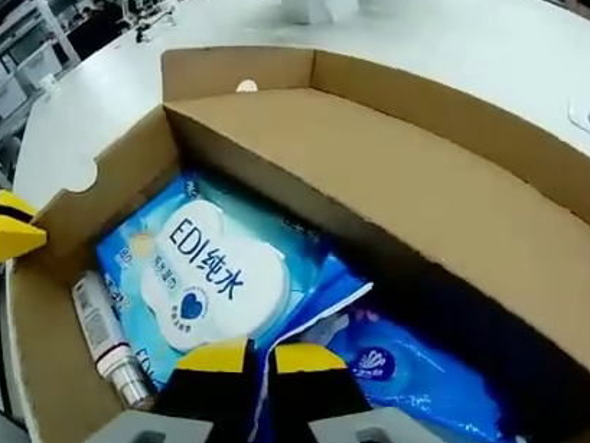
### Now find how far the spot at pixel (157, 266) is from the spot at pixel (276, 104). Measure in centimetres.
13.5

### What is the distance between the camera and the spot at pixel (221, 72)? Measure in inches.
8.1

